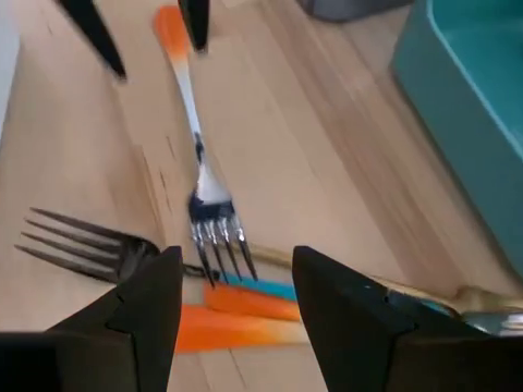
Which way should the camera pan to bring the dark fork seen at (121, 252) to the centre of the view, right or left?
Left.
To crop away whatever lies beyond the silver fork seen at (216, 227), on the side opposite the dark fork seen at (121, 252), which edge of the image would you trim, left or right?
Right.
